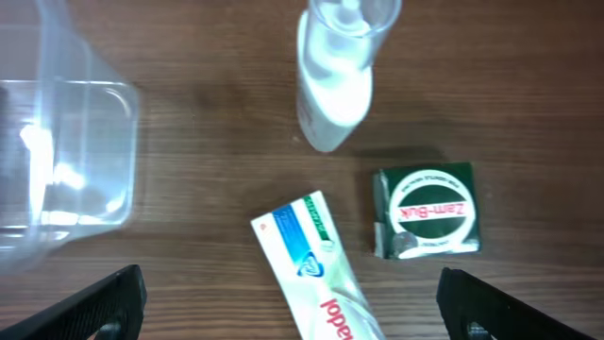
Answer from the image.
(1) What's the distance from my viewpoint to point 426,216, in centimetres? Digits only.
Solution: 20.5
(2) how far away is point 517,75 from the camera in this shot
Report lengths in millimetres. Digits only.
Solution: 245
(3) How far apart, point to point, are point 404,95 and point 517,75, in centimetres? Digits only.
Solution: 9.6
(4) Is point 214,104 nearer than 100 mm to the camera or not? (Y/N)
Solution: N
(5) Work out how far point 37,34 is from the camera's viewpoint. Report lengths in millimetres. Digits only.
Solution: 236
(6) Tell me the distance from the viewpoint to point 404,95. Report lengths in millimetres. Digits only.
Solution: 240
